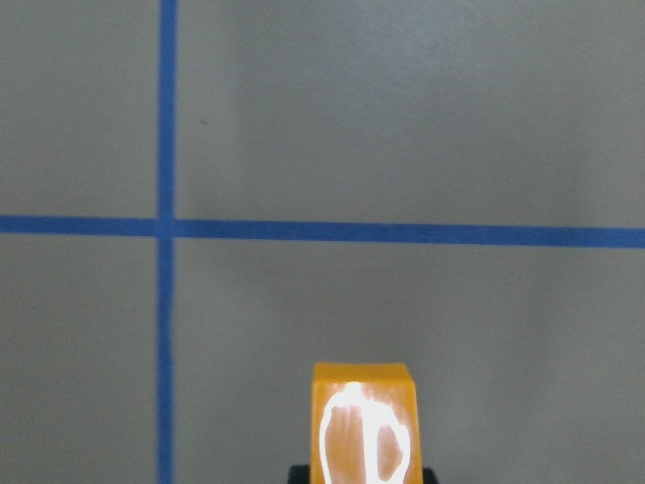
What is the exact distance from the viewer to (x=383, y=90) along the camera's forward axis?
9.36 inches

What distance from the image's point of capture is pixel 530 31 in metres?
0.231

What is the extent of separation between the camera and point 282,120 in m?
0.243

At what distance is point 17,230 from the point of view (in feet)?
0.841

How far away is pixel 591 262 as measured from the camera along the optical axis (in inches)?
9.04

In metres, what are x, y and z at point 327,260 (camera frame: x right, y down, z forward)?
(0.002, 0.010, 0.242)

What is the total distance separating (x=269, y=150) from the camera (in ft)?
0.799

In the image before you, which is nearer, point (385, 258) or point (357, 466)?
point (357, 466)

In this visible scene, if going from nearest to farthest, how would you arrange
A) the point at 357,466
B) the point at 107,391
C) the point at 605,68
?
1. the point at 357,466
2. the point at 605,68
3. the point at 107,391

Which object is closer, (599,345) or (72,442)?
(599,345)

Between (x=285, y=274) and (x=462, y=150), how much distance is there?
11.0 centimetres

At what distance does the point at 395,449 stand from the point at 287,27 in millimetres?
206

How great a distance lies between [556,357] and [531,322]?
0.070 feet

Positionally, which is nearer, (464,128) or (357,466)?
(357,466)

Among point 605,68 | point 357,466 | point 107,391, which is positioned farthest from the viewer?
point 107,391

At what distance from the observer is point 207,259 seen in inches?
9.74

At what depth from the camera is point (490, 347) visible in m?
0.234

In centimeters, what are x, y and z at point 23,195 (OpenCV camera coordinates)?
(-16.5, -2.5, 25.6)

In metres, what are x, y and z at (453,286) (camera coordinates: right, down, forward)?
(0.065, 0.023, 0.236)

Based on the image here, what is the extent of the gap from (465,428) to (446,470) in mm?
24

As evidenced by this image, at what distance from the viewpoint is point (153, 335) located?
25.0cm

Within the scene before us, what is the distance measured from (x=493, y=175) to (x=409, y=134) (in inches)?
1.84

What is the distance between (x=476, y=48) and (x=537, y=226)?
0.308 ft
